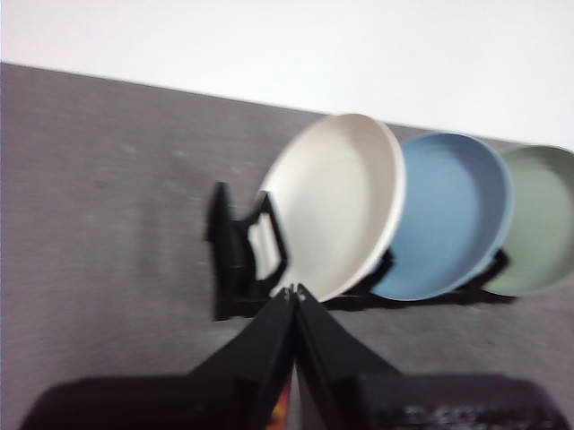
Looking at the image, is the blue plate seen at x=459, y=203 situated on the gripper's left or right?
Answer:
Right.
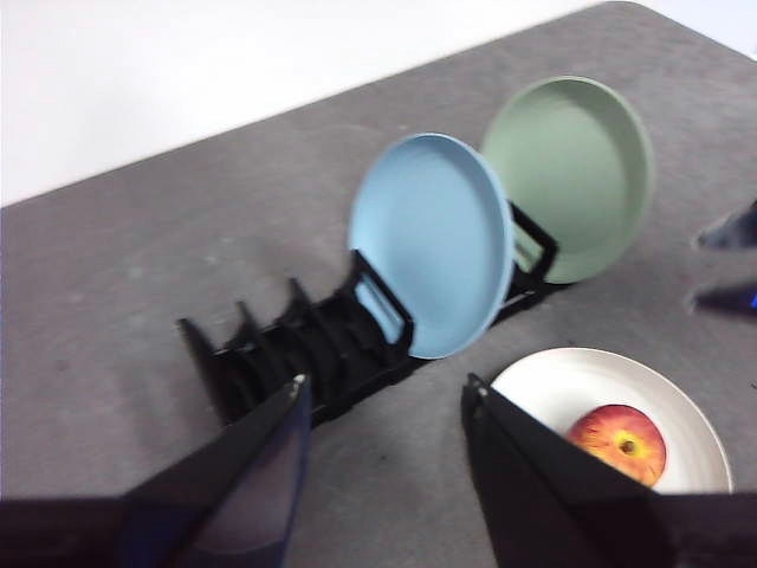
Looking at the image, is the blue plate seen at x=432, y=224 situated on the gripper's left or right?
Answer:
Right.
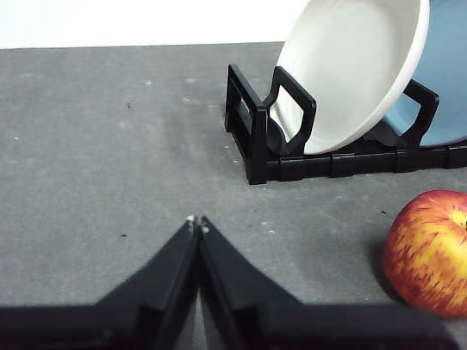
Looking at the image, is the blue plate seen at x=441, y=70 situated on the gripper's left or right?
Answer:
Right.
